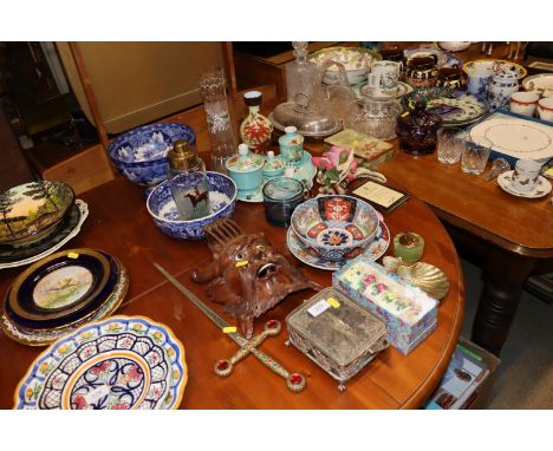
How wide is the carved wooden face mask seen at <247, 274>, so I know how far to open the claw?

My estimate is 0.20 m.

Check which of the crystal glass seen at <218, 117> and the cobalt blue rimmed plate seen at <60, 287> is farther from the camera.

I'd go with the crystal glass.

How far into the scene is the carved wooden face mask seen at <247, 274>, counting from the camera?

I'd say 1.36 m.

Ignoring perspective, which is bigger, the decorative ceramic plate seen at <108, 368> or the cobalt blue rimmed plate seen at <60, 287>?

Going with the decorative ceramic plate.

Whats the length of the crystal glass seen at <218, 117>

That's around 0.28 m.

